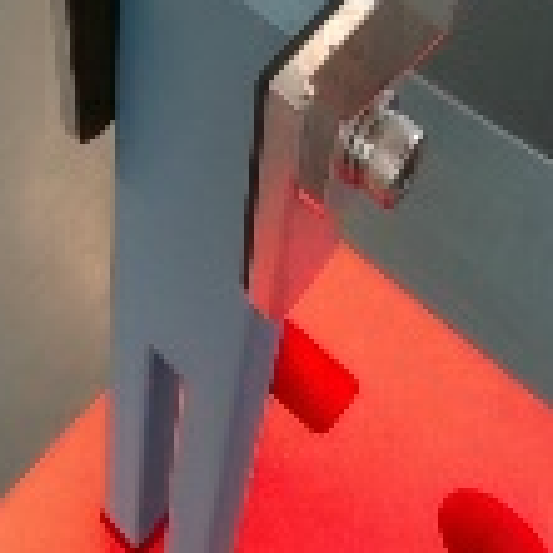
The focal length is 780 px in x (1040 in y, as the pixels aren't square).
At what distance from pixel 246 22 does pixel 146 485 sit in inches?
4.61

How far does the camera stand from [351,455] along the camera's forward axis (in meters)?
0.259

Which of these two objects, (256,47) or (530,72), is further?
(530,72)

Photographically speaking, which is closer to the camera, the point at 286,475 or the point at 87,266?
the point at 286,475

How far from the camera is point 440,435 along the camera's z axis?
266 millimetres

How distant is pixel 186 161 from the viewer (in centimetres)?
14.2

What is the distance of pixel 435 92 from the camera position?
0.439 m

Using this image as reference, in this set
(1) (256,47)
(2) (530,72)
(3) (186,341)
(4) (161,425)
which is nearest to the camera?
(1) (256,47)

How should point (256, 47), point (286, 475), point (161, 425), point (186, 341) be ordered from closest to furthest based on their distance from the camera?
1. point (256, 47)
2. point (186, 341)
3. point (161, 425)
4. point (286, 475)

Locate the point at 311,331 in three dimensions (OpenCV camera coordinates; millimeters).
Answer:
(12, 15, 284)

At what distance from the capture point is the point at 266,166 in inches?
4.80

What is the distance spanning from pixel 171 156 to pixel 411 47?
1.96 inches

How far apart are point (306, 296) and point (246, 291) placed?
0.504 ft

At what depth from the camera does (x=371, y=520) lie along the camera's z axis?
247mm

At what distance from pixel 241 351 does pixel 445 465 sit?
12.9cm

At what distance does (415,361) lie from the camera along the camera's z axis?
281mm

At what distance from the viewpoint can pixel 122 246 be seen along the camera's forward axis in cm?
16.5

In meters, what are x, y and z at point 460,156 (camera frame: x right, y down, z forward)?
(0.091, -0.044, 0.414)

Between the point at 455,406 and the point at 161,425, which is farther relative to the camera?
the point at 455,406

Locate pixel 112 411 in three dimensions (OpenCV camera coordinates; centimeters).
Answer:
(-4.3, 2.6, 19.8)

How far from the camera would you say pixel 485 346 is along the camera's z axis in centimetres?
35.3

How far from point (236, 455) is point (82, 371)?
0.551 ft
